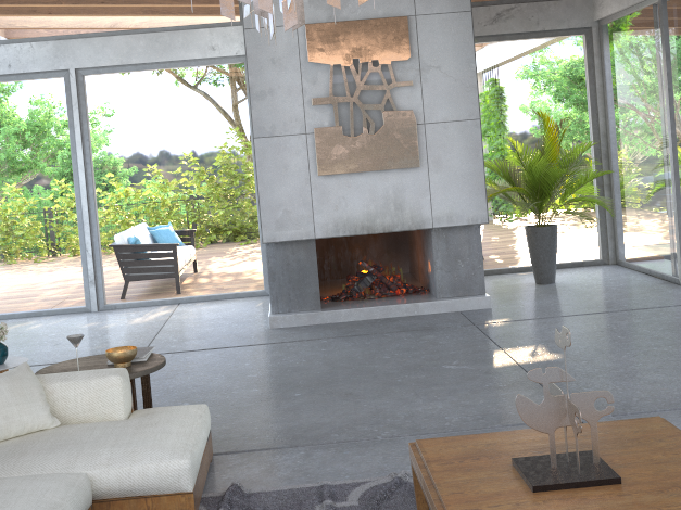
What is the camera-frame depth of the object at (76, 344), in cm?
522.9
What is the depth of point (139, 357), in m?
5.585
